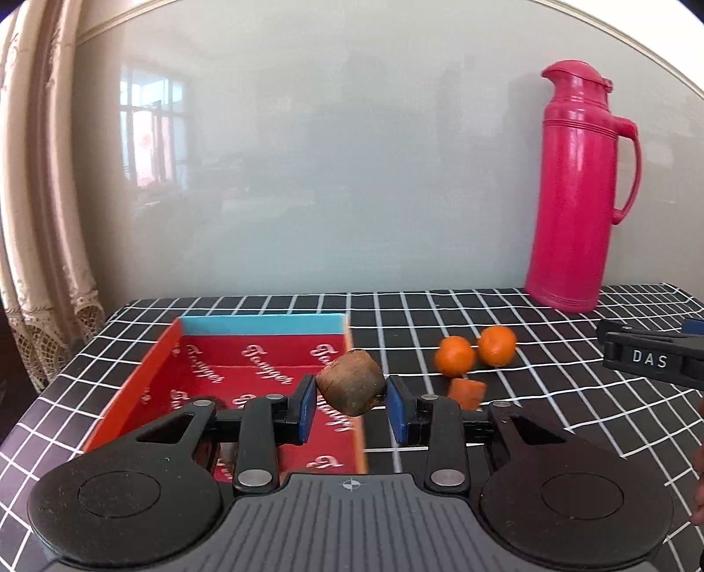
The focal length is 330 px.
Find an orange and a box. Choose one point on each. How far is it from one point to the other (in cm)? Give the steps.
Orange: at (453, 356), depth ≈ 29.0 cm
Box: at (233, 360), depth ≈ 31.6 cm
Offset across the image ≈ 21.4 cm
Depth offset = 31.6 − 29.0 = 2.6 cm
Distance = √(offset across the image² + depth offset²) = √(21.4² + 2.6²) = 21.6 cm
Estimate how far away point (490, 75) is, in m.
0.388
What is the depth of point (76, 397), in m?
0.249
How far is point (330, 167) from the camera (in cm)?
45.3
